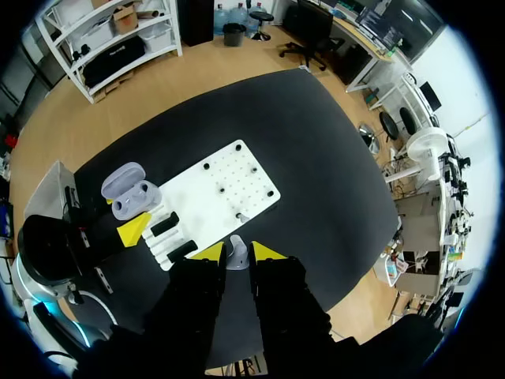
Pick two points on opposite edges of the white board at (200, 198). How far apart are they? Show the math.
Real size ≈ 15.7 cm
Opposite edges: (184, 172), (224, 236)
Size in pixels = √((224 - 184)² + (236 - 172)²) = 75 px
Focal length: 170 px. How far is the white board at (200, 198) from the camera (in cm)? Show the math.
Distance = focal length · real size / size in pixels = 170 · 15.7 / 75 = 35.6 cm
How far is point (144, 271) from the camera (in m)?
0.283
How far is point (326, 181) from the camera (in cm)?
38.1
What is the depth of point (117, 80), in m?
1.164
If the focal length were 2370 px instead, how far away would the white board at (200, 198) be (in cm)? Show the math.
Distance = focal length · real size / size in pixels = 2370 · 15.7 / 75 = 496.1 cm
